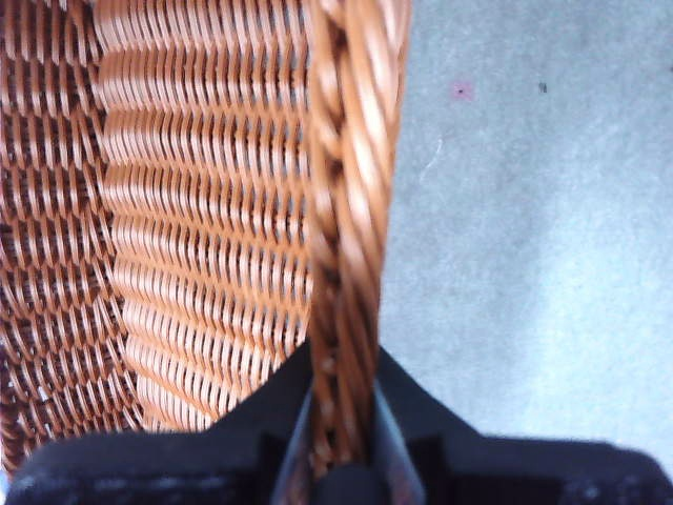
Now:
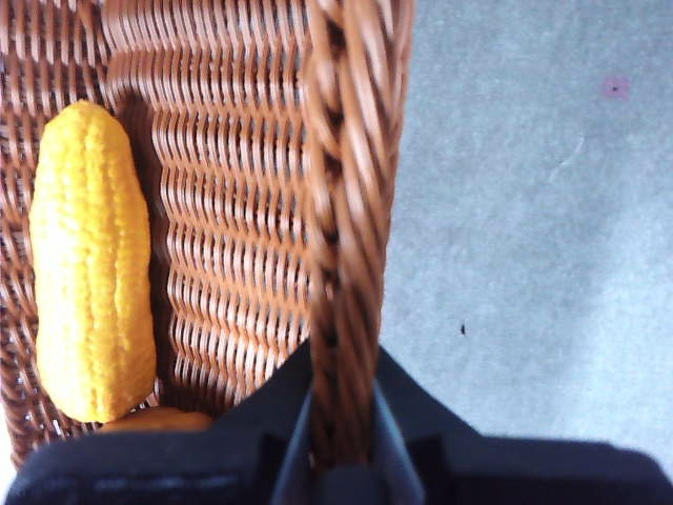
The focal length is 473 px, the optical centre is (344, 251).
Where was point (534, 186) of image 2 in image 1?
[408, 189]
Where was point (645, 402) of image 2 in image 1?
[536, 372]
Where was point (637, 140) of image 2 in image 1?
[487, 135]
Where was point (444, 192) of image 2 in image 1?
hidden
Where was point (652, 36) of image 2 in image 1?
[484, 39]
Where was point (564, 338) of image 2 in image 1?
[457, 325]
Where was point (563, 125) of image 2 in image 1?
[422, 130]
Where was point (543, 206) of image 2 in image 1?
[418, 206]
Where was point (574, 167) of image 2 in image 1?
[438, 167]
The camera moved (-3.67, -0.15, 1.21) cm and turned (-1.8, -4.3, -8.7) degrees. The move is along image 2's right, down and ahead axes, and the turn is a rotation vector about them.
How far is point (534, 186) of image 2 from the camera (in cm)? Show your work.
Same point in image 1: (408, 189)
Lens distortion: small
Without the rotation = (408, 189) rotated by (1.8, 4.3, 8.7) degrees = (455, 186)
Shift in x = 455 - 534 = -79 px
Pixels from centre = 455 - 344 = 111 px
Depth = (focal length * move right - pixels from centre * move ahead) / shift = (473 * (-3.67) - 111 * 1.21) / (-79) = (-1735.91 - 134.31) / (-79) = -1870.22 / (-79) = 23.7 cm
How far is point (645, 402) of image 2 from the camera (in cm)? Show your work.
Same point in image 1: (536, 372)
Lens distortion: small
Without the rotation = (536, 372) rotated by (1.8, 4.3, 8.7) degrees = (556, 391)
Shift in x = 556 - 645 = -89 px
Pixels from centre = 556 - 344 = 212 px
Depth = (focal length * move right - pixels from centre * move ahead) / shift = (473 * (-3.67) - 212 * 1.21) / (-89) = (-1735.91 - 256.52) / (-89) = -1992.43 / (-89) = 22.4 cm
